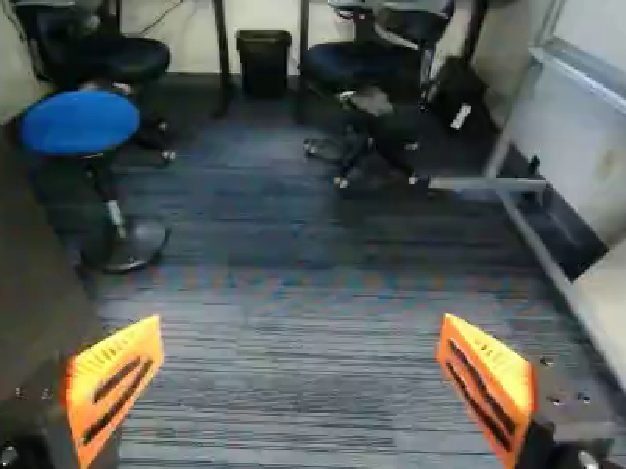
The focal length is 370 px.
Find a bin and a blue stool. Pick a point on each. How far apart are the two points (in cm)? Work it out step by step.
Bin: at (263, 49), depth ≈ 244.4 cm
Blue stool: at (81, 124), depth ≈ 107.8 cm
Offset across the image ≈ 100.8 cm
Depth offset = 244.4 - 107.8 = 136.6 cm
Straight-line distance = √(offset across the image² + depth offset²) = √(100.8² + 136.6²) = 169.8 cm
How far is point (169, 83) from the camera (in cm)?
283.2
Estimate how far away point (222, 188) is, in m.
1.813
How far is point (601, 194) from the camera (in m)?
1.432
